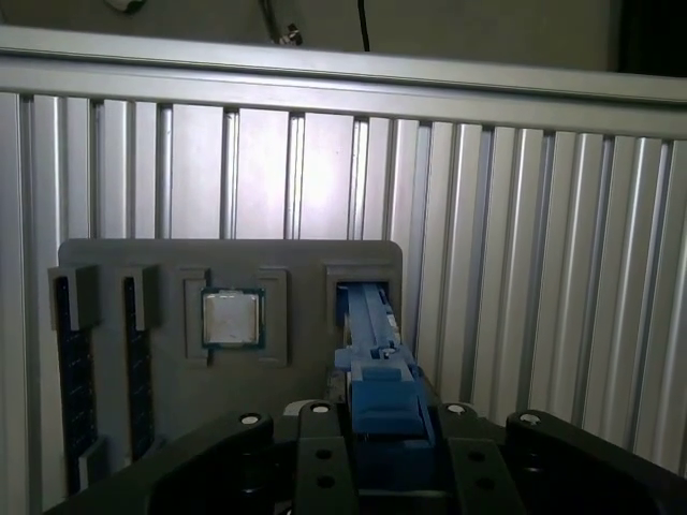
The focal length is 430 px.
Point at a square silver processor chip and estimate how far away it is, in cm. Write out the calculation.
Position in the image: (230, 311)
Edge pixels: (203, 318), (259, 318)
Size in pixels = 259 − 203 = 56 px
Real size ≈ 3.2 cm
Depth = focal length × real size ÷ size in pixels = 430 × 3.2 ÷ 56 = 24.6 cm
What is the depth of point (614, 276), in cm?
27.8
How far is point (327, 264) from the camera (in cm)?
25.5
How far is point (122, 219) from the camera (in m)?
0.25
